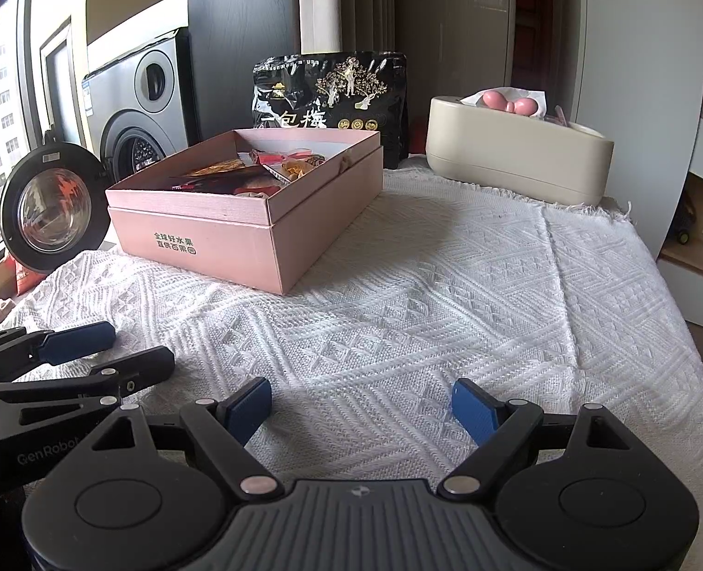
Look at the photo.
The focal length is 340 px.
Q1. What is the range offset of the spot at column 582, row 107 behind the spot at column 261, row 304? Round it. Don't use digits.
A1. fifty-four centimetres

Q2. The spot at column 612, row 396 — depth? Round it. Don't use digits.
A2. thirteen centimetres

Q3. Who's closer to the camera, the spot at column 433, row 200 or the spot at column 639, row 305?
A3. the spot at column 639, row 305

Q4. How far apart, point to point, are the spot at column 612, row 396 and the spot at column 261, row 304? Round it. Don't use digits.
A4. twenty centimetres

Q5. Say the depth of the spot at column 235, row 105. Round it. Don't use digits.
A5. sixty-nine centimetres

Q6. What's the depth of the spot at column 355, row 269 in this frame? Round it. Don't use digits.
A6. twenty-two centimetres

